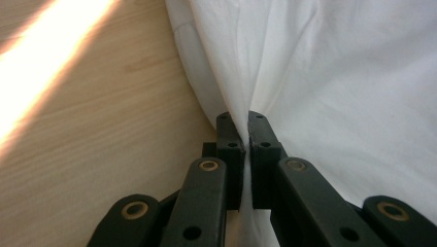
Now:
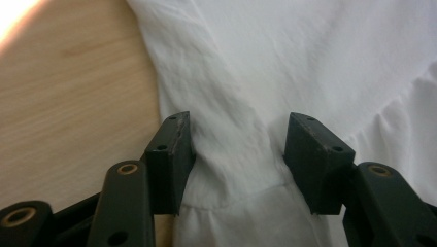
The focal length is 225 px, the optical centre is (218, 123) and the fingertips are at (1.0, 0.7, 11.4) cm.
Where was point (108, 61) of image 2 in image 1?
[167, 77]
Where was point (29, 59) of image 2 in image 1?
[96, 74]
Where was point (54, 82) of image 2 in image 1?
[120, 97]
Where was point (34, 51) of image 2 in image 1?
[100, 67]
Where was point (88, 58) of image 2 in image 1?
[149, 74]
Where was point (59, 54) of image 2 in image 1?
[122, 69]
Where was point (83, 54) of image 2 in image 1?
[145, 69]
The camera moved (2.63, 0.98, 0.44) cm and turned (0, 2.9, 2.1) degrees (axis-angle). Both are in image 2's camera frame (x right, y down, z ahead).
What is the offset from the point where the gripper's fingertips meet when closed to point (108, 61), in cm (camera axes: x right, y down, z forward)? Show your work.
Match in image 1: (167, 77)
Lens distortion: small
Corrected for the turn = (167, 77) rotated by (0, -2.9, -2.1) degrees = (153, 79)
Parallax in x = 153 - 108 = 45 px
Pixels from centre = 153 - 218 = -65 px
Depth = (focal length * move right - pixels from centre * move ahead) / parallax = (225 * 2.63 - (-65) * 0.44) / 45 = (591.75 - (-28.6)) / 45 = 620.35 / 45 = 13.8 cm
Right of the camera = (x - centre x) * depth / focal length = (108 - 218) * 13.8 / 225 = -6.7 cm
Down from the camera = (y - centre y) * depth / focal length = (61 - 123) * 13.8 / 225 = -3.8 cm
From the fingertips = (right, down, depth) - fingertips = (-6.7, -3.8, 13.8) - (1.0, 0.7, 11.4) = (-7.7, -4.5, 2.4) cm
Between the fingers? no
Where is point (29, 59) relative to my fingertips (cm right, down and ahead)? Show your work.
Match in image 1: (96, 74)
Lens distortion: small
Corrected for the turn = (96, 74) rotated by (0, -2.9, -2.1) degrees = (79, 77)
Parallax in x = 79 - 29 = 50 px
Pixels from centre = 79 - 218 = -139 px
Depth = (focal length * move right - pixels from centre * move ahead) / parallax = (225 * 2.63 - (-139) * 0.44) / 50 = (591.75 - (-61.16)) / 50 = 652.91 / 50 = 13.1 cm
Right of the camera: about -11.2 cm
Down from the camera: about -3.8 cm
From the fingertips = (right, down, depth) - fingertips = (-11.2, -3.8, 13.1) - (1.0, 0.7, 11.4) = (-12.2, -4.5, 1.7) cm
Between the fingers? no
